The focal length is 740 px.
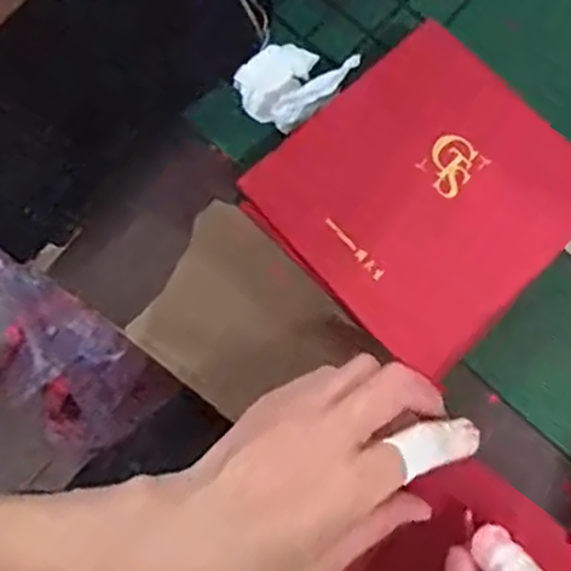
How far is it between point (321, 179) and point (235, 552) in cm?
17.9

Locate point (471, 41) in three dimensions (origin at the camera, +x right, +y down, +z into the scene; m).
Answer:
(0.110, -0.145, 0.416)

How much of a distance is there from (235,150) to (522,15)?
0.189m

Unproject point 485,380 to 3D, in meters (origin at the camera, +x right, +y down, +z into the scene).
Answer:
(0.103, 0.048, 0.378)

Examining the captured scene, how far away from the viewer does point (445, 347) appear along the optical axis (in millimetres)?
374

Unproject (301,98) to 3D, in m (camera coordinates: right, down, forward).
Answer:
(0.010, -0.103, 0.400)

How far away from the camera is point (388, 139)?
1.245ft

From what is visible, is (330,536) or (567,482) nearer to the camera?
(330,536)

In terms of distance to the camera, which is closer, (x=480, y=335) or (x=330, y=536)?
(x=330, y=536)

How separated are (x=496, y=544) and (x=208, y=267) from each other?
201 mm

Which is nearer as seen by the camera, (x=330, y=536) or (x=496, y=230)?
(x=330, y=536)

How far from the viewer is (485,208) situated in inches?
14.55

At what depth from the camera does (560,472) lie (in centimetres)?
36.8

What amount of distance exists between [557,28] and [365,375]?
0.244m

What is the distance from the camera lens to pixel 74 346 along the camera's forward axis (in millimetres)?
804

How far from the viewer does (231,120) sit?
1.388ft

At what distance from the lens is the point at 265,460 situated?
316 millimetres

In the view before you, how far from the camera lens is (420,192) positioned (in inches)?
14.84

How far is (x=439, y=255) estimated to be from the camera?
0.377m

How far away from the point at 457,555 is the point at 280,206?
0.611 feet

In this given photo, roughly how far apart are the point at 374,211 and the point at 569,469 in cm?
16.3
